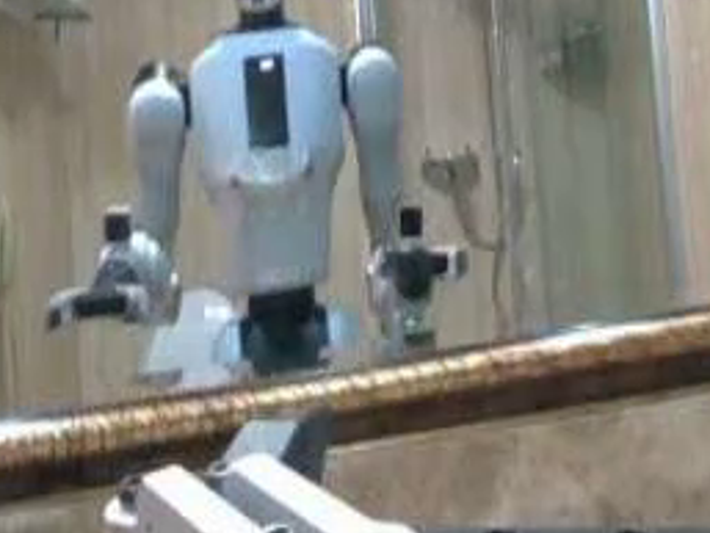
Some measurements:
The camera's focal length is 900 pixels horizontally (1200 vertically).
So how far away from us is the spot at pixel (476, 379) in this picture? Give it in cm.
=> That's 75 cm.
Find the distance between the spot at pixel (570, 495) and the camera. Give it in cm.
=> 75 cm from the camera.
At what distance from the camera does the spot at pixel (495, 423) appear? Give it in cm.
=> Close to 76 cm.
